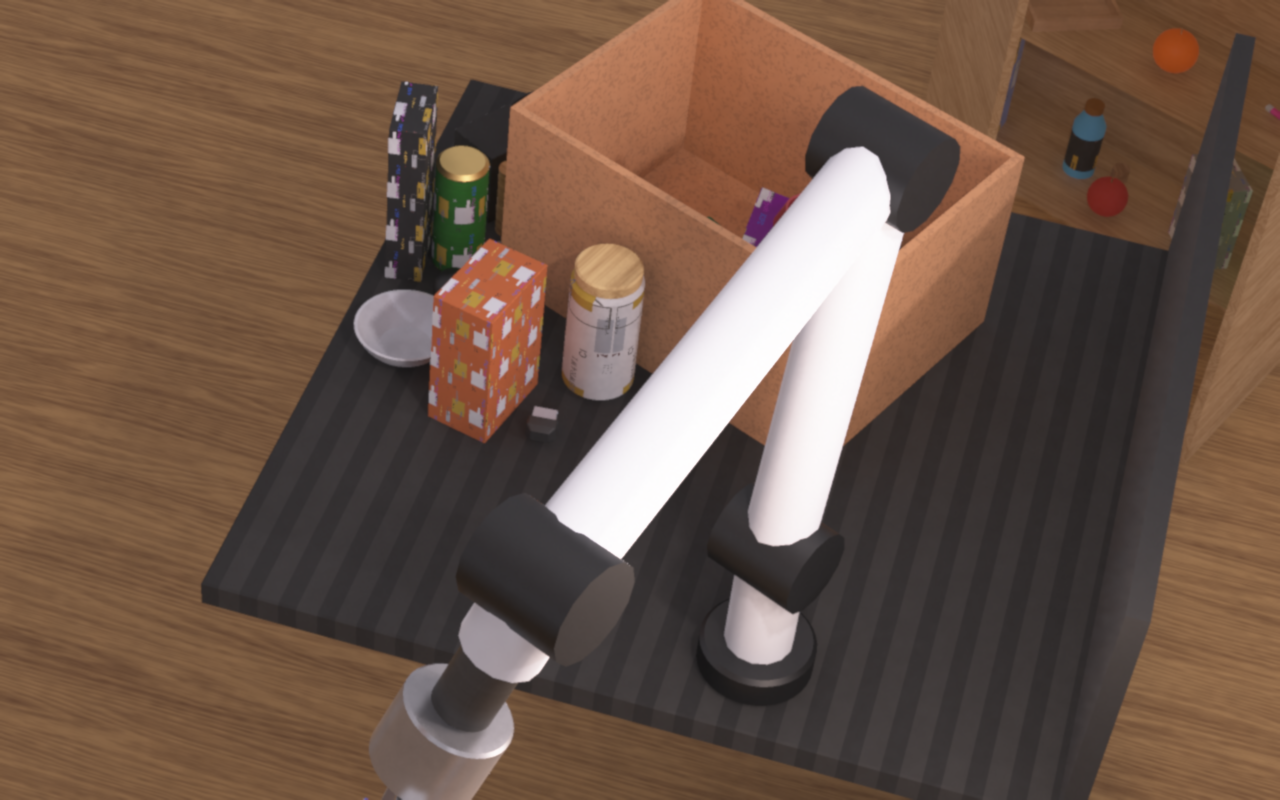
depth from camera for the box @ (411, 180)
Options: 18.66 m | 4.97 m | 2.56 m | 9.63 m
2.56 m
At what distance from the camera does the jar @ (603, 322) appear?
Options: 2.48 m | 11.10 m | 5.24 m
2.48 m
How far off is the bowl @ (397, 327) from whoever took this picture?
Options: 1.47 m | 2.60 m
2.60 m
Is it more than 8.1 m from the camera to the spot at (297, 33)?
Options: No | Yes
No
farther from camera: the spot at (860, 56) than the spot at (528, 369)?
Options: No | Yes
Yes
